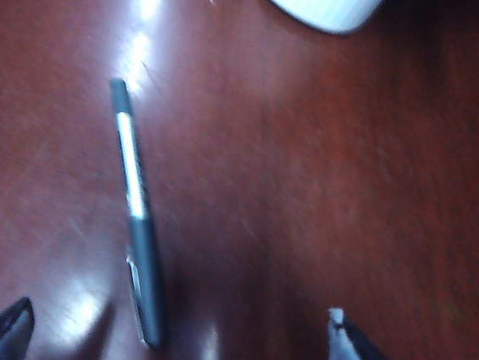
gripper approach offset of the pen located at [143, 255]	2.9 inches
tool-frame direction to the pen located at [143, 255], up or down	down
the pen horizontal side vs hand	left
